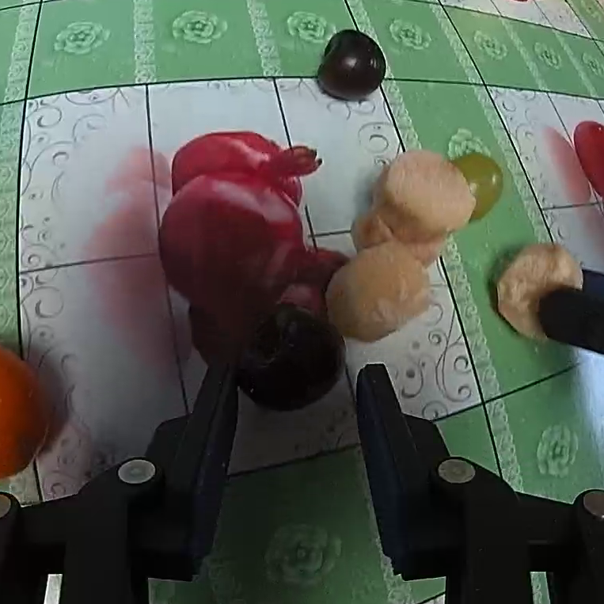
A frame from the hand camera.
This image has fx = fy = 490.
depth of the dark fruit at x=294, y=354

Close to 11.5 cm.

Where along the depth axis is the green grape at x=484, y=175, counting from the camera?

Approximately 16.7 cm.

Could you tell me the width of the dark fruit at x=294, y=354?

roughly 2.4 cm

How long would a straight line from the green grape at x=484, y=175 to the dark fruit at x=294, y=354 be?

The distance is about 10.1 cm.

